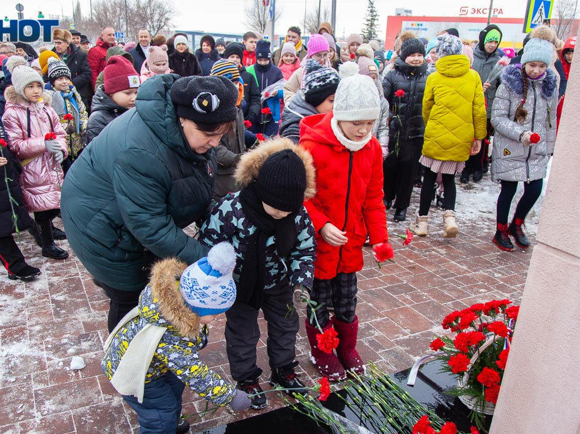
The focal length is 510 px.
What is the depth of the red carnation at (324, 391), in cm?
265.2
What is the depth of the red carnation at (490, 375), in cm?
252.0
